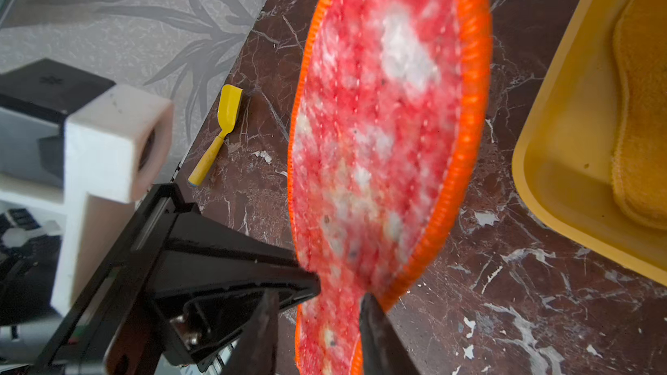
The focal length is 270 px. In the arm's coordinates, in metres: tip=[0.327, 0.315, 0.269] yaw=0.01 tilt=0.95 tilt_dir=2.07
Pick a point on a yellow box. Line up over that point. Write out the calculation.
Yellow box: pixel (561, 163)
Going straight down, the gripper lands at: (355, 293)
Gap right in the picture ≈ 0.115 m
Gap up in the picture ≈ 0.092 m
Picture right, in the arm's axes = (cos(yaw), sin(yaw)) = (cos(0.01), sin(0.01)) = (1.000, 0.010)
Picture up, in the arm's axes = (-sin(yaw), cos(yaw)) = (-0.010, 1.000)
Move = gap right × picture right + gap up × picture up = 0.115 × (1.000, 0.010) + 0.092 × (-0.010, 1.000) = (0.114, 0.093) m
New position = tip + move = (0.327, 0.315) + (0.114, 0.093) = (0.441, 0.408) m
Length of the move = √(0.114² + 0.093²) = 0.147 m
Lined up before moving (within 0.02 m)? 0.147 ≥ 0.02, so no
